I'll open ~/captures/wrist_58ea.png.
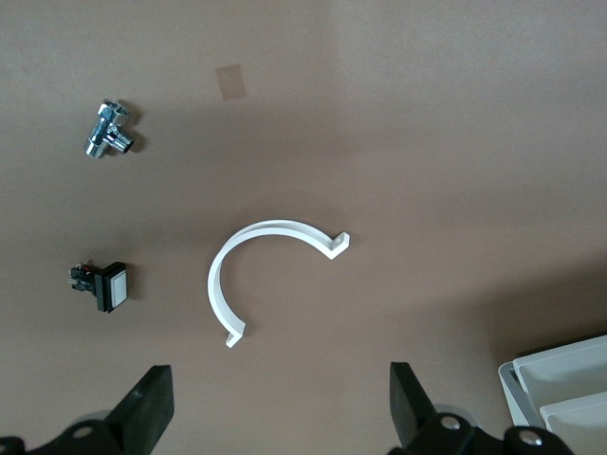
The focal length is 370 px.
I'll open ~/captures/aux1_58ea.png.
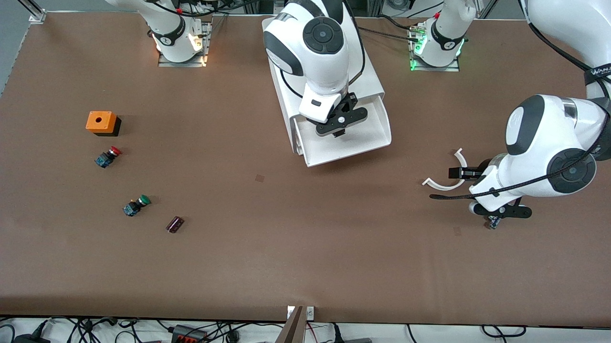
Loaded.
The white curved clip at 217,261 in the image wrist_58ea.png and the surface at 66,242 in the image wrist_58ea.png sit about 183 millimetres from each other.
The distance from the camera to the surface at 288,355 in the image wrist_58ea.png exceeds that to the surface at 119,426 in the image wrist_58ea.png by 361 millimetres.
